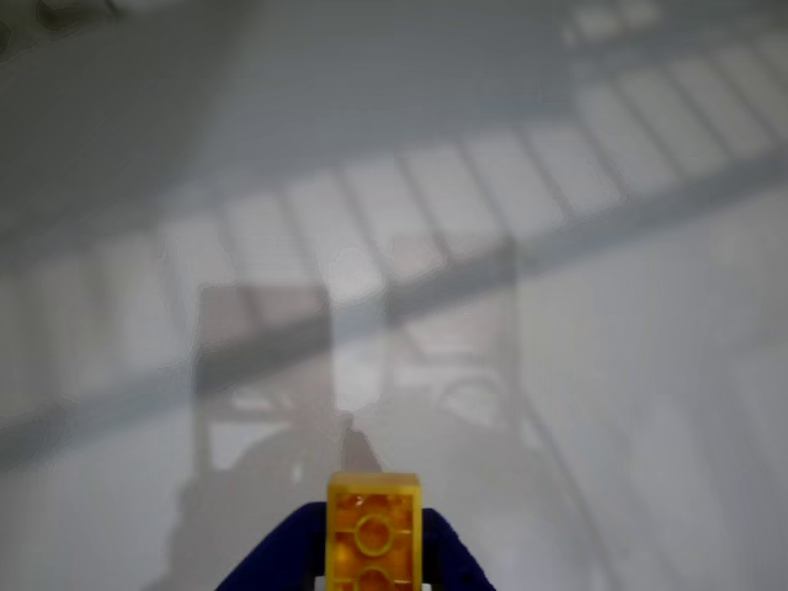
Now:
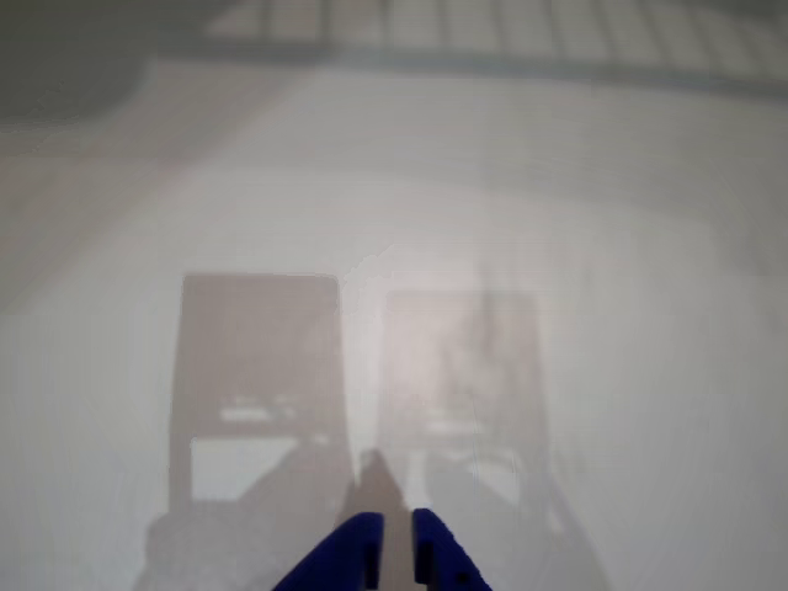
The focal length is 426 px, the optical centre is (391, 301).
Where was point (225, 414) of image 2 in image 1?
moved
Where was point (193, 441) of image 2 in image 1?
moved
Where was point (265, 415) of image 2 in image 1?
moved
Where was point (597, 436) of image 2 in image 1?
out of view
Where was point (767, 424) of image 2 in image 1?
out of view
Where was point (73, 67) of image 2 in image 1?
out of view
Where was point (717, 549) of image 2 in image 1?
out of view
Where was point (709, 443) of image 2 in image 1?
out of view
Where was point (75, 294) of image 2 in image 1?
out of view
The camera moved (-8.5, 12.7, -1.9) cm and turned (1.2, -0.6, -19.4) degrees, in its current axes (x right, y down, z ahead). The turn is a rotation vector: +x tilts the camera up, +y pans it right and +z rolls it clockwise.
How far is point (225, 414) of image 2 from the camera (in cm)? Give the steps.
In image 1: it moved, so can't triangulate
Depth by eye ≈ 13.6 cm
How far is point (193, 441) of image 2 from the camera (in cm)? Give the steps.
In image 1: it moved, so can't triangulate
Depth by eye ≈ 13.2 cm
